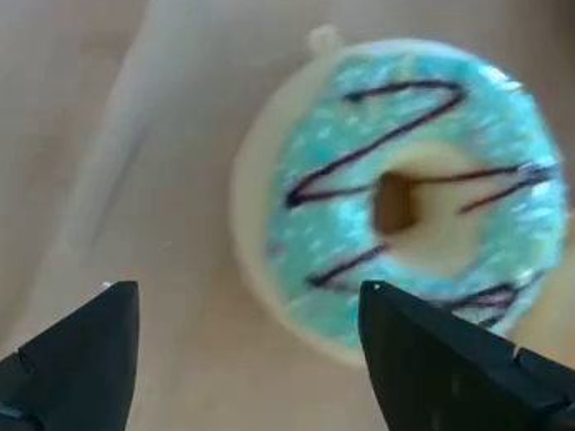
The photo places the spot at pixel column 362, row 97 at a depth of 12.6 centimeters.
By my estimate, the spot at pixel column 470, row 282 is 13.4 centimeters from the camera.
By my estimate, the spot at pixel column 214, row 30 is 14.5 centimeters from the camera.
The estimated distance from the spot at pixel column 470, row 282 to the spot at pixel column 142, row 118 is 9.1 centimeters.
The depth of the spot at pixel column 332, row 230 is 12.6 centimeters.
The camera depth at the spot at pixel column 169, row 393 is 14.3 centimeters.
